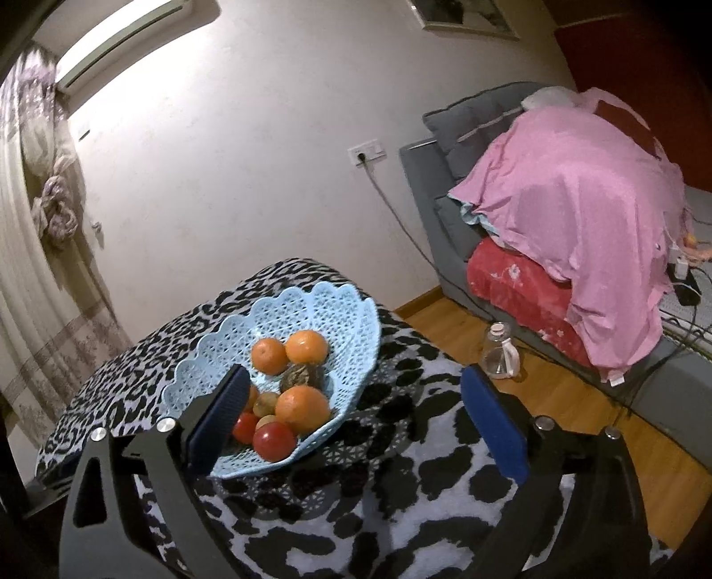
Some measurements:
I need the actual distance from pixel (430, 280) to the red blanket at (521, 285), not the on-screen one. [centimetres] A rough figure will do. Format: JSON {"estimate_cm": 67}
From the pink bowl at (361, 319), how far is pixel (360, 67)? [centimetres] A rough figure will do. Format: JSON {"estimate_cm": null}
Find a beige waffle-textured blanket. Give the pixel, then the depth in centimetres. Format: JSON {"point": null, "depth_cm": null}
Relative to the camera, is pixel (137, 215) farther off than the pink sheet at (574, 214)? Format: JSON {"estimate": true}
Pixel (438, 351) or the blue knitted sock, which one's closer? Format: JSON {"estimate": null}
How far are pixel (347, 520) and pixel (579, 338) from each other? [centimetres] A rough figure will do. Format: JSON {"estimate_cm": 89}
How far is it from the grey sofa at (427, 214) over to pixel (133, 187)? [centimetres] A rough figure will do. Format: JSON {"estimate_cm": 147}
